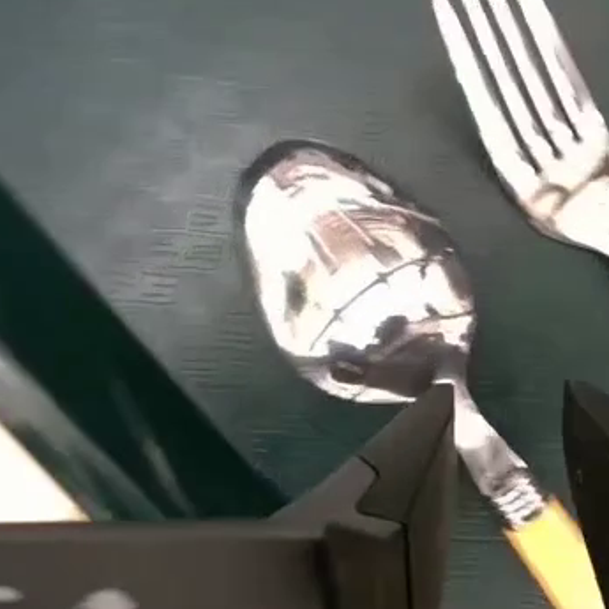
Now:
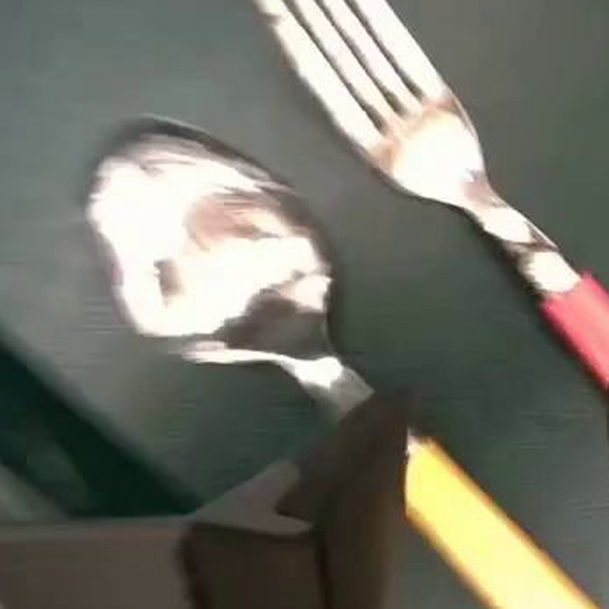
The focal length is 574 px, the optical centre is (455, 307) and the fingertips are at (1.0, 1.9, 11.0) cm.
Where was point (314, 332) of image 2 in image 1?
[453, 373]
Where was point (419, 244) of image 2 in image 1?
[561, 292]
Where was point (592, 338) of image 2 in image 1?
out of view
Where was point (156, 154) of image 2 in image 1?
[305, 168]
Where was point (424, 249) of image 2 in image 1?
[566, 298]
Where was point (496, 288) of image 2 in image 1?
out of view
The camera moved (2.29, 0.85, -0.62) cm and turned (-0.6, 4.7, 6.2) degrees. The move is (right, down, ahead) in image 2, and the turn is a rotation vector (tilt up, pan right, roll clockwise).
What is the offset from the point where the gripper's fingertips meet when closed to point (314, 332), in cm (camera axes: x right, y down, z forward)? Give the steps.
Same point in image 1: (453, 373)
Lens distortion: small
Corrected for the turn = (453, 373) rotated by (0.6, -4.7, -6.2) degrees = (413, 370)
Disparity in x = 413 - 314 = 99 px
Pixels from centre = 413 - 455 = -42 px
Depth = (focal length * move right - pixels from centre * move ahead) / disparity = (574 * 2.29 - (-42) * (-0.62)) / 99 = (1314.46 - 26.04) / 99 = 1288.42 / 99 = 13.0 cm
Right of the camera = (x - centre x) * depth / focal length = (314 - 455) * 13.0 / 574 = -3.2 cm
Down from the camera = (y - centre y) * depth / focal length = (332 - 307) * 13.0 / 574 = 0.6 cm
Offset = (right, down, depth) - fingertips = (-3.2, 0.6, 13.0) - (1.0, 1.9, 11.0) = (-4.2, -1.3, 2.0) cm
If I closed now, would that point be between the fingertips? no
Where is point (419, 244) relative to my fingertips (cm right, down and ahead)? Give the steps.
Same point in image 1: (561, 292)
Lens distortion: small
Corrected for the turn = (561, 292) rotated by (0.6, -4.7, -6.2) degrees = (511, 277)
Disparity in x = 511 - 419 = 92 px
Pixels from centre = 511 - 455 = 56 px
Depth = (focal length * move right - pixels from centre * move ahead) / disparity = (574 * 2.29 - 56 * (-0.62)) / 92 = (1314.46 - (-34.72)) / 92 = 1349.18 / 92 = 14.7 cm
Right of the camera = (x - centre x) * depth / focal length = (419 - 455) * 14.7 / 574 = -0.9 cm
Down from the camera = (y - centre y) * depth / focal length = (244 - 307) * 14.7 / 574 = -1.6 cm
Offset = (right, down, depth) - fingertips = (-0.9, -1.6, 14.7) - (1.0, 1.9, 11.0) = (-1.9, -3.5, 3.7) cm
If I closed now, would that point be between the fingertips? no
